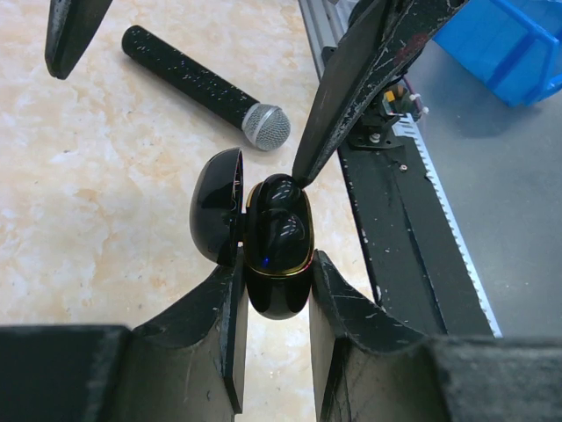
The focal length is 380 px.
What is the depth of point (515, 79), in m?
0.586
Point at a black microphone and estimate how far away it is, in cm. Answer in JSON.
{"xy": [259, 119], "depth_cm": 41.2}
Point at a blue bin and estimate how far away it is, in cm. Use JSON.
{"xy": [521, 41], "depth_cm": 55.7}
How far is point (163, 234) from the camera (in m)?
0.361
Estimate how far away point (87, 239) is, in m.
0.340
